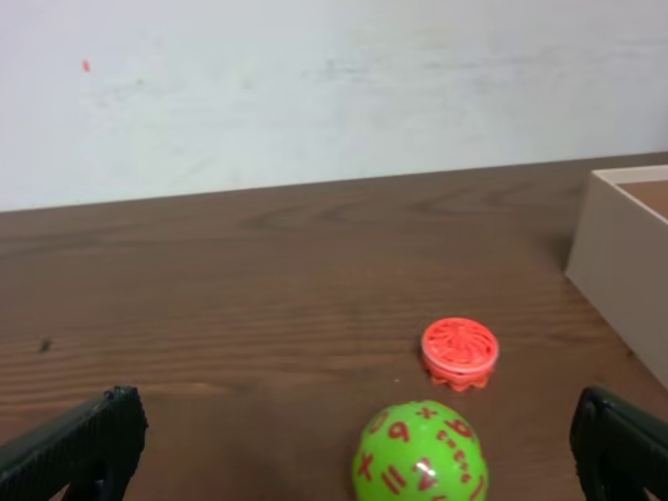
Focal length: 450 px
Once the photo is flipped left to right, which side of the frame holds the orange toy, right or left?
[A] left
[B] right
A
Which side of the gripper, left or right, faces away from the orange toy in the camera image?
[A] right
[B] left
B
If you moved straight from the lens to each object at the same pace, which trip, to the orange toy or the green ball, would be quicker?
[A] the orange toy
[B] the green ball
B
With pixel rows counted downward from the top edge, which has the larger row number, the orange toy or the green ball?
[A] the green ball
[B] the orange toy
A
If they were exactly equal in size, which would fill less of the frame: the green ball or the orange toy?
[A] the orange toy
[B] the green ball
A
